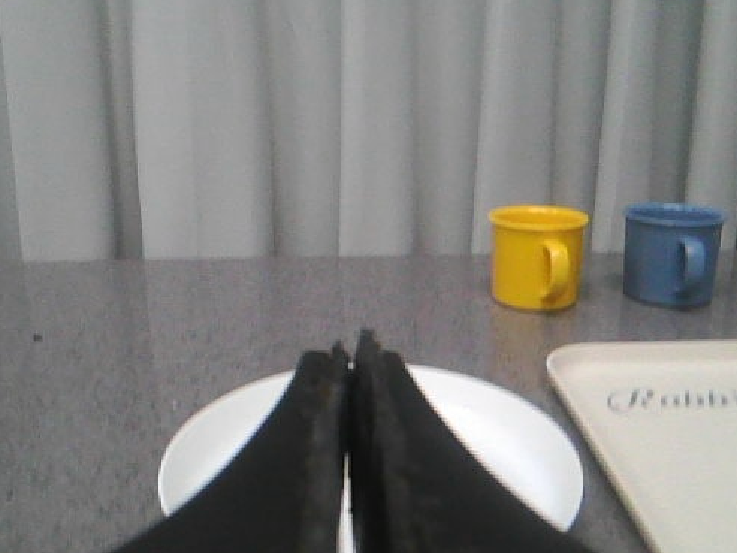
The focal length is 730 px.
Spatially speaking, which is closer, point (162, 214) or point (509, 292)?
point (509, 292)

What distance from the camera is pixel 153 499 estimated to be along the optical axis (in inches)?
13.24

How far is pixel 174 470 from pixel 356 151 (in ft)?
1.433

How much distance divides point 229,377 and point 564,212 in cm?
30.6

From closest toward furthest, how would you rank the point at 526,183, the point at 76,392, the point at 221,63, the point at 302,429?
the point at 302,429, the point at 76,392, the point at 221,63, the point at 526,183

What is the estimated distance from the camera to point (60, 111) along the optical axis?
68.4cm

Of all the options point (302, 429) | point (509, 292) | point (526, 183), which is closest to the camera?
point (302, 429)

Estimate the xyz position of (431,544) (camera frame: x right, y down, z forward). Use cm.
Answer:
(0.6, 2.4, 6.7)

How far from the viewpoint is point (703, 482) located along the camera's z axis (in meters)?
0.340

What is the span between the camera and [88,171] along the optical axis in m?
0.703

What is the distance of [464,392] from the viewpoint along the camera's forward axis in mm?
400

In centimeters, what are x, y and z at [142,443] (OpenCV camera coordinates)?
(-11.7, 8.6, 38.5)

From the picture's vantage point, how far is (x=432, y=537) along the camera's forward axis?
69 millimetres

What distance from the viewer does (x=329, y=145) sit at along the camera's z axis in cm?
71.4

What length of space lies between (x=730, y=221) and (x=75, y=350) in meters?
0.619

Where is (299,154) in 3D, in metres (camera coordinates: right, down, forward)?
(-0.068, -0.120, 0.717)

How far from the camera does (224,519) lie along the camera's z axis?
71mm

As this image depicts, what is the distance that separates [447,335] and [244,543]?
0.469 meters

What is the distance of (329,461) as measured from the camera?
88 mm

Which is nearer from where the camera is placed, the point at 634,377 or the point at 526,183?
the point at 634,377

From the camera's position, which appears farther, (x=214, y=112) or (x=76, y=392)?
(x=214, y=112)

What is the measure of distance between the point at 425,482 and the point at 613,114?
693 mm

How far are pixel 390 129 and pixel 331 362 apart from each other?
1.980 ft
